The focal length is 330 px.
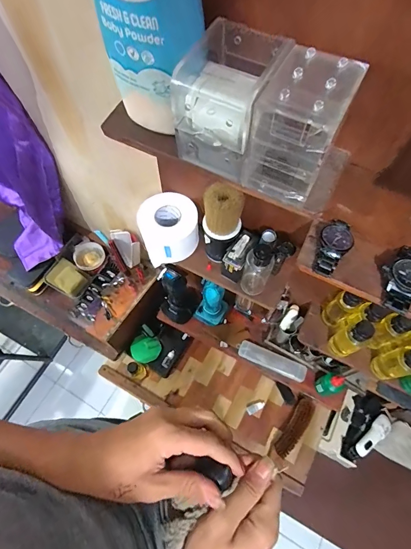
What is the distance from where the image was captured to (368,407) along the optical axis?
0.944 m

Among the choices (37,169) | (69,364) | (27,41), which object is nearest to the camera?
(27,41)

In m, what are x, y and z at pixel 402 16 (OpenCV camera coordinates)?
(0.136, -0.178, 0.226)

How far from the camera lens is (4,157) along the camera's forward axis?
1.099 m

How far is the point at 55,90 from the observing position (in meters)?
0.513

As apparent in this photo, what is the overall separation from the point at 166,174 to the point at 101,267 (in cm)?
50.2

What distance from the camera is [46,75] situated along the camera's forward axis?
0.487 meters

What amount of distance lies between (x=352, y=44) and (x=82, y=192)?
0.632 meters

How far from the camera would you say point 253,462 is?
0.297 metres

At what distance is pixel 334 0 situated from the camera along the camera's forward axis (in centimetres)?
23.1

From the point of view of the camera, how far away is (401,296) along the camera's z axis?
0.356 meters

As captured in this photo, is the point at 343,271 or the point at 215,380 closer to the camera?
the point at 343,271

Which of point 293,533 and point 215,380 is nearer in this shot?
point 215,380

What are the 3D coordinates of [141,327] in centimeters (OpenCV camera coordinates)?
(-17.1, 14.3, 87.8)

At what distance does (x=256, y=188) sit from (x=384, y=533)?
1.026 m

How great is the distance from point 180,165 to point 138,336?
0.531m

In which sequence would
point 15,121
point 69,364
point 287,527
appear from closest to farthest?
point 15,121 < point 287,527 < point 69,364

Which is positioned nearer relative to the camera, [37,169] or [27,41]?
[27,41]

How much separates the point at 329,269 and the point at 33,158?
62.1 centimetres

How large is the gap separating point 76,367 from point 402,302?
1812mm

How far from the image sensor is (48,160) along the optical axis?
0.668m

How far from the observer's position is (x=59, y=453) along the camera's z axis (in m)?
0.274

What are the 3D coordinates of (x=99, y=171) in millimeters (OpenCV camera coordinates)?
(-225, -219, 692)
